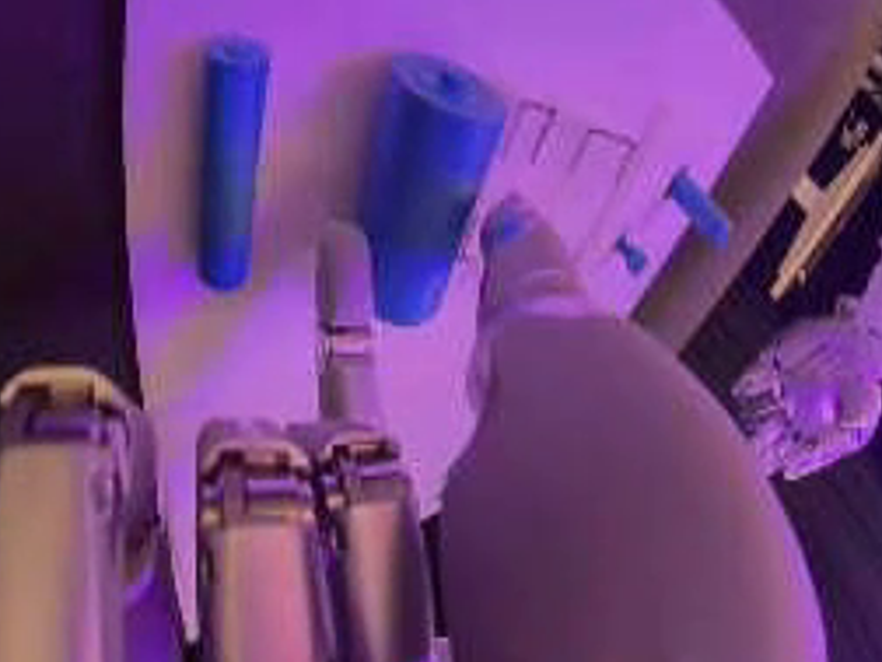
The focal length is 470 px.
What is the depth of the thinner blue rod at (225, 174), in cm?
9.2
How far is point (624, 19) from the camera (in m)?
0.16
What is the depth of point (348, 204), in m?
0.14
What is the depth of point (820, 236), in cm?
117.7
